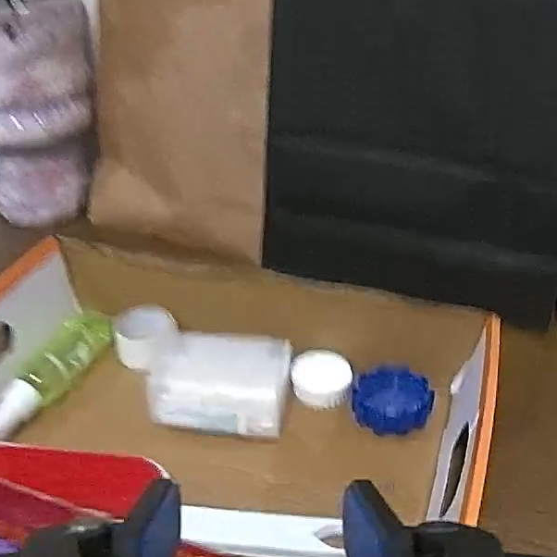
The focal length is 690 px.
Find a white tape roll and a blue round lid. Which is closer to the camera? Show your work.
White tape roll: at (146, 337), depth ≈ 48.5 cm
Blue round lid: at (393, 399), depth ≈ 43.5 cm
Comparison: 43.5 < 48.5
Answer: blue round lid
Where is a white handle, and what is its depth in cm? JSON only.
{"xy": [261, 535], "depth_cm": 34.3}
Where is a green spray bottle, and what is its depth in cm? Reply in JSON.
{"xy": [63, 360], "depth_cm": 46.1}
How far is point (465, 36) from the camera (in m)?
0.442
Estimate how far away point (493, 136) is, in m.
0.471
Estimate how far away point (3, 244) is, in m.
0.664
